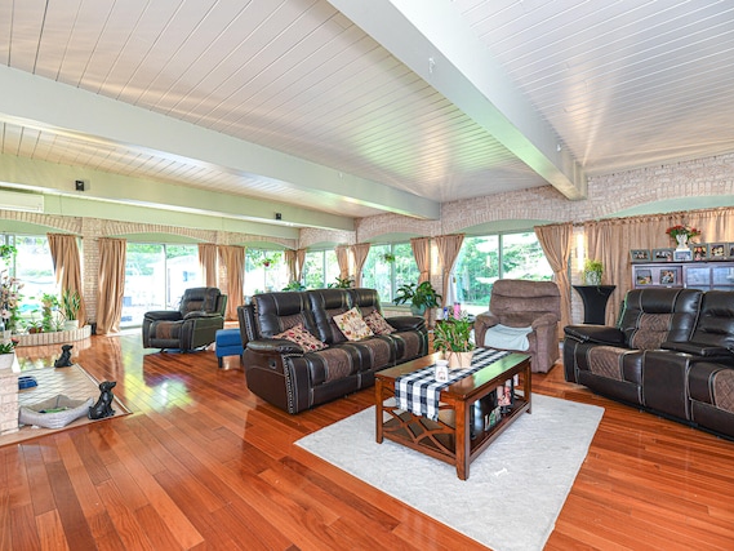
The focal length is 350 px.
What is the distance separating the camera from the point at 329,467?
7.34 ft

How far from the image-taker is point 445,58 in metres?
1.98

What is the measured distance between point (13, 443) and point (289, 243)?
8.75 meters

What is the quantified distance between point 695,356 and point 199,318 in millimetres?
6018

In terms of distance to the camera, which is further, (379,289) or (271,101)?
(379,289)

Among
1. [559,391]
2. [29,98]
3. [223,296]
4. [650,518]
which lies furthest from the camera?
[223,296]

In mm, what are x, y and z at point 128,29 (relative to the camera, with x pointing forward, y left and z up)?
(2181, 1474, 1521)

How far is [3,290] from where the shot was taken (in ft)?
12.9

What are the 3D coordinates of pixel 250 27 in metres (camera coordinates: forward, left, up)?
(2.17, 0.71, 1.52)

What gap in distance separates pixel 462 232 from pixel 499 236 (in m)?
0.76

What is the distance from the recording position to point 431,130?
383cm

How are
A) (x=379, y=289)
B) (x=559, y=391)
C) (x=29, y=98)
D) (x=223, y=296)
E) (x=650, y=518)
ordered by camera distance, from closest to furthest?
(x=650, y=518) → (x=29, y=98) → (x=559, y=391) → (x=223, y=296) → (x=379, y=289)

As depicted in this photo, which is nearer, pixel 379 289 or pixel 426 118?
pixel 426 118

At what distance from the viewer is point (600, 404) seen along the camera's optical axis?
10.5ft

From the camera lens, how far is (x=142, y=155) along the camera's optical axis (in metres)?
4.40

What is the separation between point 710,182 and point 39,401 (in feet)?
27.2

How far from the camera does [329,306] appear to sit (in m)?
4.27

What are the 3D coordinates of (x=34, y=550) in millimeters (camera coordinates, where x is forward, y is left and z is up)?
(1588, 1497, -1236)

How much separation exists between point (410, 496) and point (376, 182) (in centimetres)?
480

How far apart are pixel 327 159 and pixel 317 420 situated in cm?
326

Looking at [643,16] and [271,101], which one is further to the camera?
[271,101]

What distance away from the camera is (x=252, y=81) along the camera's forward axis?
2803 millimetres

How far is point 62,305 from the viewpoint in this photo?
708 centimetres
